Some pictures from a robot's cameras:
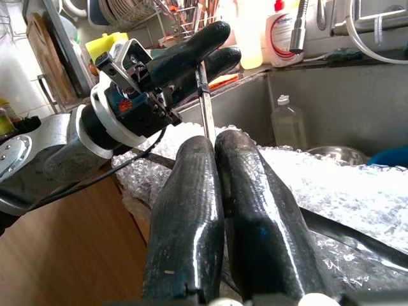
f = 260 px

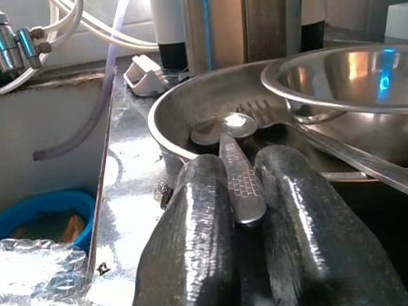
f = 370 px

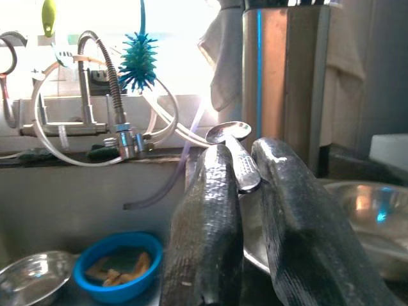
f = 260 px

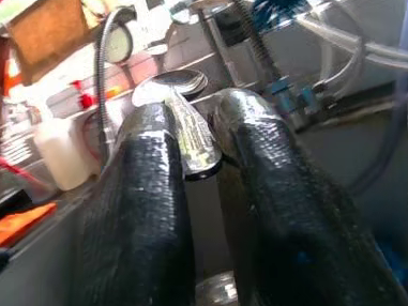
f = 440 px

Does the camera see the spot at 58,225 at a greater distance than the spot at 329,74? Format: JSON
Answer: {"value": true}
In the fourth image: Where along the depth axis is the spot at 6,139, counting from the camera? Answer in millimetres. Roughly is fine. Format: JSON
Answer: {"value_mm": 835}
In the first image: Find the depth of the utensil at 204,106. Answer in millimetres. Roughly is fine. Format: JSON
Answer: {"value_mm": 131}
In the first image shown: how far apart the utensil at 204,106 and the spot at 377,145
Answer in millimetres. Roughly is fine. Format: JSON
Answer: {"value_mm": 565}
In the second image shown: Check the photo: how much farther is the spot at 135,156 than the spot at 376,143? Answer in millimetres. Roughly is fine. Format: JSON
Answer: {"value_mm": 67}
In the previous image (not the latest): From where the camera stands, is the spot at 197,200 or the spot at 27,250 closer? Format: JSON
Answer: {"value": "spot at 197,200"}
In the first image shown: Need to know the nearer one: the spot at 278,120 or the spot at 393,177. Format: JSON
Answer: {"value": "spot at 393,177"}
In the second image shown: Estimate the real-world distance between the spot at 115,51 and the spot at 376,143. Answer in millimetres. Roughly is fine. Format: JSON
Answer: {"value_mm": 390}
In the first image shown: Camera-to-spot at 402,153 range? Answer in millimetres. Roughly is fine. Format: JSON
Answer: {"value_mm": 484}
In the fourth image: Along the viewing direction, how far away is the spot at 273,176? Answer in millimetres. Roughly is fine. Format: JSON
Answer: {"value_mm": 65}
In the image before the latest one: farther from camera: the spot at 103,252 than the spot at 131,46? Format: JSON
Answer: {"value": true}
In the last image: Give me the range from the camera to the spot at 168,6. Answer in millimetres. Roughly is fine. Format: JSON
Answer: {"value_mm": 591}
